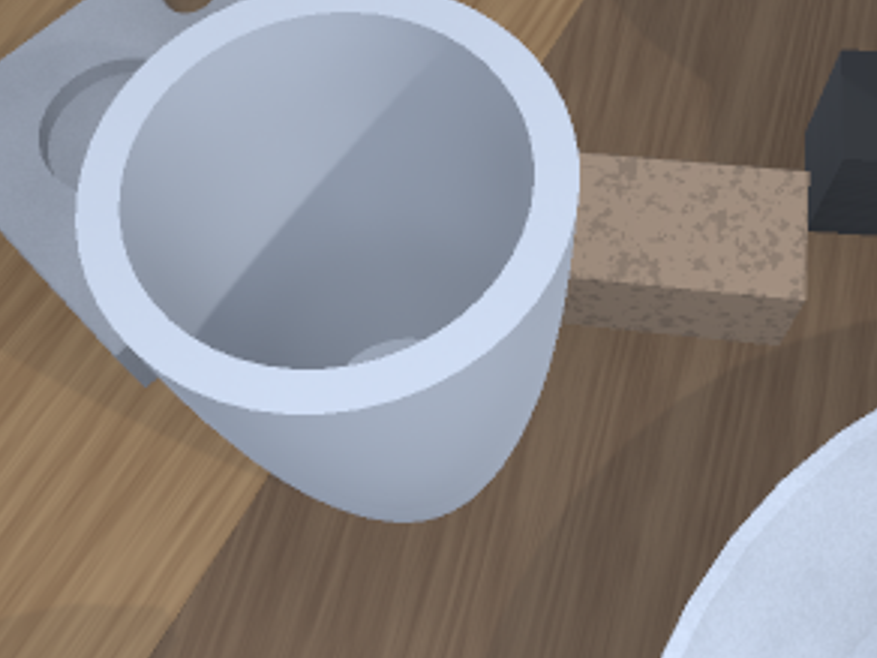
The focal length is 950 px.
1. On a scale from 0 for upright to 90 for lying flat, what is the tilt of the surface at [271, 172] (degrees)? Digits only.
4
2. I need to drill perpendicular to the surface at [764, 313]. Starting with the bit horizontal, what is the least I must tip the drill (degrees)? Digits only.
0
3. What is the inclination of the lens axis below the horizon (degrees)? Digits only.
64
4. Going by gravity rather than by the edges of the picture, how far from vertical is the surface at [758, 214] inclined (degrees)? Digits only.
90
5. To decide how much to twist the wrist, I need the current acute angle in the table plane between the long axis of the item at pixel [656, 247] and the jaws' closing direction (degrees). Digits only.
7
